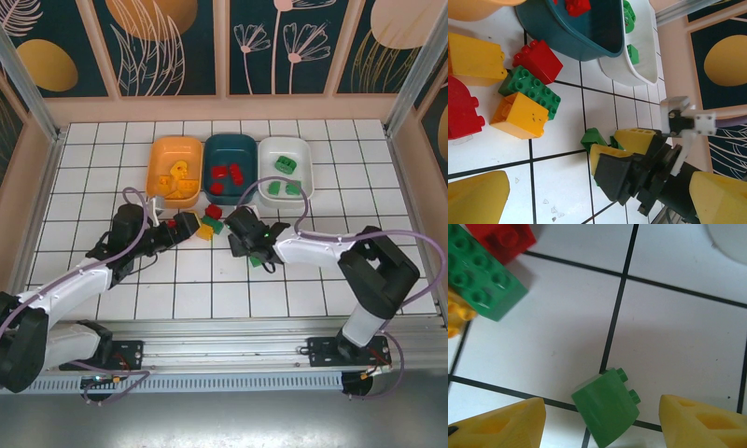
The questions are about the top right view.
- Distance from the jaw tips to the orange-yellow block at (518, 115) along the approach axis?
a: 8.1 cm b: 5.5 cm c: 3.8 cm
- a: 8.1 cm
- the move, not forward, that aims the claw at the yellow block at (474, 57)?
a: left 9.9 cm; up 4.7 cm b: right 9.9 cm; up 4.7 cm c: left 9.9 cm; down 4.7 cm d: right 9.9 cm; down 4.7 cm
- a: left 9.9 cm; up 4.7 cm
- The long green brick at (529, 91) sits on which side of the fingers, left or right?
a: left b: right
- a: left
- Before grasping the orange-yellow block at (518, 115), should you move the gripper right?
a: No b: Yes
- a: No
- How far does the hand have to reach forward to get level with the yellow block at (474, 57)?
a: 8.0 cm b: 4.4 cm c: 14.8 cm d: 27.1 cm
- a: 8.0 cm
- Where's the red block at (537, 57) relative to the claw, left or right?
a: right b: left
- b: left
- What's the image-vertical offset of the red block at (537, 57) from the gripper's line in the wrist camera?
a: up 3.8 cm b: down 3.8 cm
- a: up 3.8 cm
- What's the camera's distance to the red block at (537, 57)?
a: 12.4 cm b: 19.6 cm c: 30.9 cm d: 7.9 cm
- b: 19.6 cm
